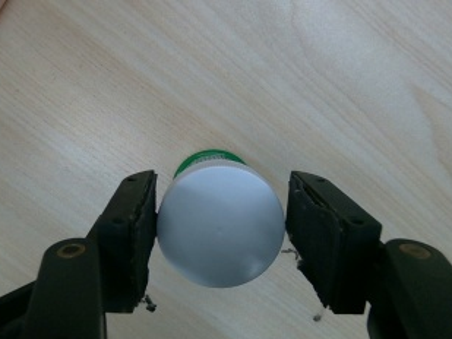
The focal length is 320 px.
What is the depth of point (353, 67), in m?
0.142
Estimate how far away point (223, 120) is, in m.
0.147
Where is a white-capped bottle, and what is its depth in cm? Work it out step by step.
Location: (221, 222)
Opposite edges: (171, 181), (269, 265)
Span in pixels = sqrt((269 - 171)^2 + (265 - 181)^2) = 129 px
Actual span: about 3.5 cm
Depth = focal length * actual span / span in pixels = 320 * 3.5 / 129 = 8.7 cm
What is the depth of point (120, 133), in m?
0.149
